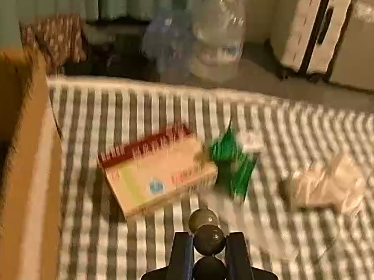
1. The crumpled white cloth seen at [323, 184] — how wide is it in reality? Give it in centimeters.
around 6.0cm
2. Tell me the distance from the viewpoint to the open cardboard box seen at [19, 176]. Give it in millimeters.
around 188mm
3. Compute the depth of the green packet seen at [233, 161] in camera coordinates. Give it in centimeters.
around 36.3cm
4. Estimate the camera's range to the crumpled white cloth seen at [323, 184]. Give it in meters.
around 0.363m
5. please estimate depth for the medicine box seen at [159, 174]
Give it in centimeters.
around 33.8cm
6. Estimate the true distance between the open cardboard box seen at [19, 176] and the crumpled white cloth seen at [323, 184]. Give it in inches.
around 11.9in
